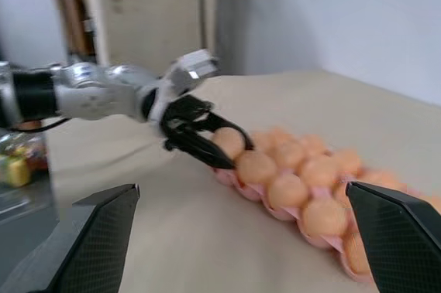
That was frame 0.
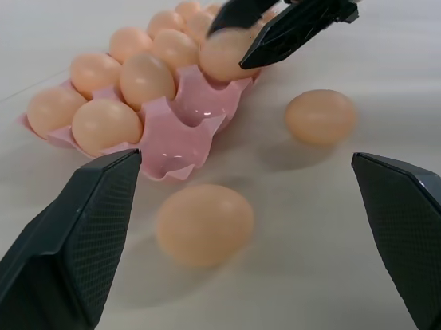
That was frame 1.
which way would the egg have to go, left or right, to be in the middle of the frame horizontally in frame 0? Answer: left
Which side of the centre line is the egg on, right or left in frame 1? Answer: left
